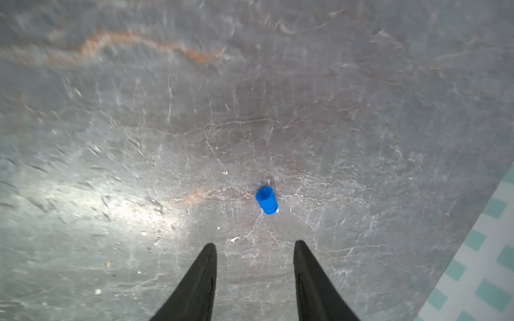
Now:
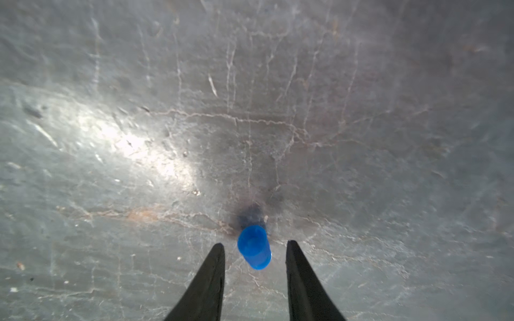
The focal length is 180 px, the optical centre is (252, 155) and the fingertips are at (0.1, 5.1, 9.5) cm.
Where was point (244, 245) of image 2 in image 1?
[261, 200]
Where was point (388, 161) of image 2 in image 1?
[326, 128]
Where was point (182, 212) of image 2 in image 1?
[218, 189]
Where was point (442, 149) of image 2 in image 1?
[350, 115]
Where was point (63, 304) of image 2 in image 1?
[134, 297]
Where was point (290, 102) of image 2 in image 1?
[266, 107]
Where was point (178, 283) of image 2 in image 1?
[219, 252]
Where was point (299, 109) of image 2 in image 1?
[272, 110]
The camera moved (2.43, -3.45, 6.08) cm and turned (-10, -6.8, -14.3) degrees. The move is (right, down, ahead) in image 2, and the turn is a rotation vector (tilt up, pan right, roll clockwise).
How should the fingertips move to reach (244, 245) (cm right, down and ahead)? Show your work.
Match in image 1: (261, 200)
Lens distortion: small
Corrected for the turn = (261, 200) rotated by (10, 6.8, 14.3) degrees = (275, 172)
Disparity in y = 172 - 245 = -73 px
Pixels from centre = 172 - 155 = 17 px
Depth = (focal length * move down - pixels from centre * move ahead) / disparity = (180 * (-3.45) - 17 * 6.08) / (-73) = (-621 - 103.36) / (-73) = -724.36 / (-73) = 9.9 cm
Right of the camera: about -0.5 cm
Down from the camera: about 4.6 cm
From the fingertips = (right, down, depth) - fingertips = (-0.5, 4.6, 9.9) - (0.1, 5.1, 9.5) = (-0.6, -0.5, 0.4) cm
Would closing now pinch that exact spot? maybe
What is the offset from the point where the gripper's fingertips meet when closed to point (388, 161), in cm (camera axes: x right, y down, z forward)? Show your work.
Match in image 1: (326, 128)
Lens distortion: small, but non-square pixels can throw off triangulation
Depth: about 9.4 cm
Right of the camera = (x - centre x) * depth / focal length = (388 - 252) * 9.4 / 180 = 7.1 cm
Down from the camera = (y - centre y) * depth / focal length = (161 - 155) * 9.4 / 180 = 0.3 cm
From the fingertips = (right, down, depth) - fingertips = (7.1, 0.3, 9.4) - (0.1, 5.1, 9.5) = (7.0, -4.8, -0.1) cm
Would closing now pinch that exact spot? no
